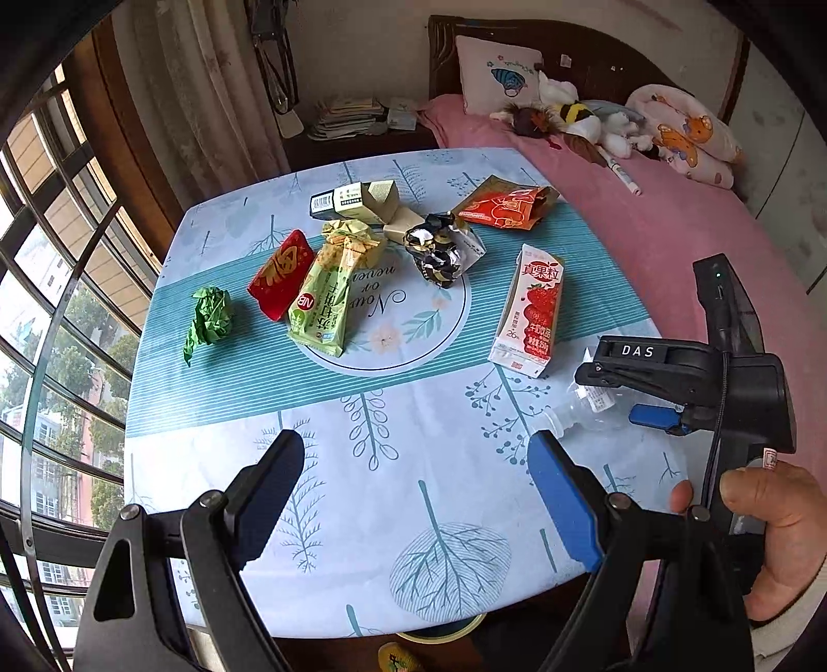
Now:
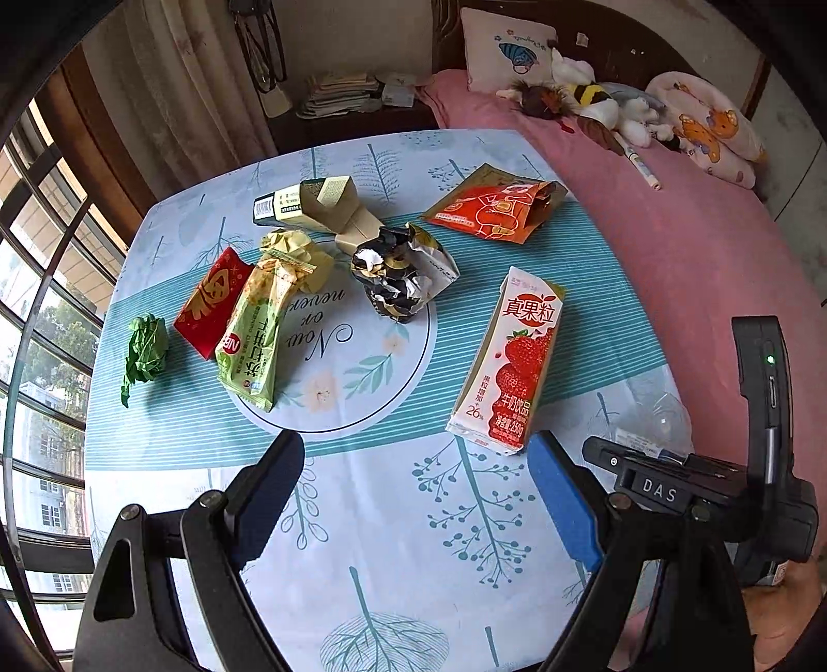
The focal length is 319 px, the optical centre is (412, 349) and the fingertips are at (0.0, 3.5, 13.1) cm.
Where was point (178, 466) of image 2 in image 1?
[245, 414]
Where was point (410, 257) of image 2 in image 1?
[451, 236]
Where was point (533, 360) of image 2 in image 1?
[547, 302]
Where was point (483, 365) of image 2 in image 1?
[513, 306]
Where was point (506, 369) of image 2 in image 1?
[530, 307]
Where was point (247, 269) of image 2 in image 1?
[310, 249]
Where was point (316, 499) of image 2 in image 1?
[386, 423]
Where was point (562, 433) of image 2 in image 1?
[574, 361]
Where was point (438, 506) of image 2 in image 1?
[488, 420]
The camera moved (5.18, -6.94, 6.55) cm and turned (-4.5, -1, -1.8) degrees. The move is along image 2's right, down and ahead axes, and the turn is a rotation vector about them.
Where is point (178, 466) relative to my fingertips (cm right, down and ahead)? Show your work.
Same point in image 1: (245, 414)
Lens distortion: too large to triangulate
Estimated depth ≈ 21.5 cm
Right of the camera ≈ -21.0 cm
Down from the camera ≈ 10.5 cm
From the fingertips = (right, down, depth) − fingertips = (-21.0, 10.5, 21.5) − (0.0, 3.5, 13.1) = (-21.0, 7.0, 8.4) cm
Would the fingertips close on that exact spot? no
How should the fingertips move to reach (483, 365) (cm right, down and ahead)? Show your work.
Same point in image 1: (513, 306)
Lens distortion: small
Without the rotation = (513, 306) rotated by (4.5, 1, 1.8) degrees = (522, 283)
Disparity in y = 283 − 365 = -82 px
Pixels from centre = 283 − 349 = -66 px
Depth = (focal length × move down − pixels from centre × move ahead) ÷ disparity = (319 × (-6.94) − (-66) × 6.55) ÷ (-82) = (-2213.86 − (-432.3)) ÷ (-82) = -1781.56 ÷ (-82) = 21.7 cm
Right of the camera = (x − centre x) × depth ÷ focal length = (483 − 412) × 21.7 ÷ 319 = 4.8 cm
Down from the camera = (y − centre y) × depth ÷ focal length = (365 − 349) × 21.7 ÷ 319 = 1.1 cm
From the fingertips = (right, down, depth) − fingertips = (4.8, 1.1, 21.7) − (0.0, 3.5, 13.1) = (4.8, -2.4, 8.6) cm
Would the fingertips close on that exact spot? no
